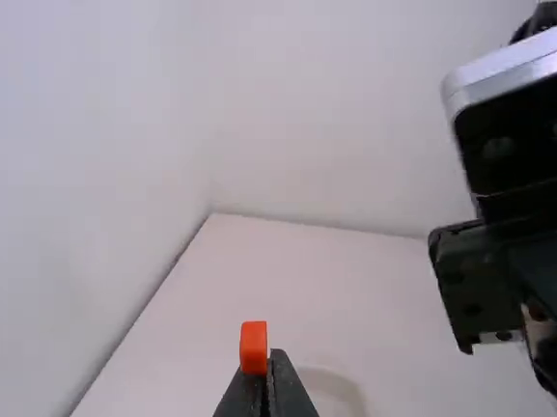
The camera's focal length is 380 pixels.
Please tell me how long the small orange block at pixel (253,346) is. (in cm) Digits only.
1.1

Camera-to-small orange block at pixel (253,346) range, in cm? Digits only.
7.6

